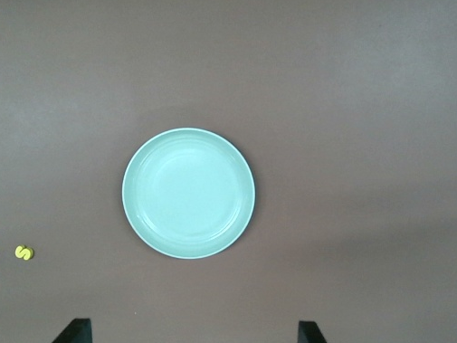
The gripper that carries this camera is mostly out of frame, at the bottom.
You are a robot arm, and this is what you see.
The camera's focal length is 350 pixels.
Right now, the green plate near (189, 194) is 0.391 meters from the gripper tips.
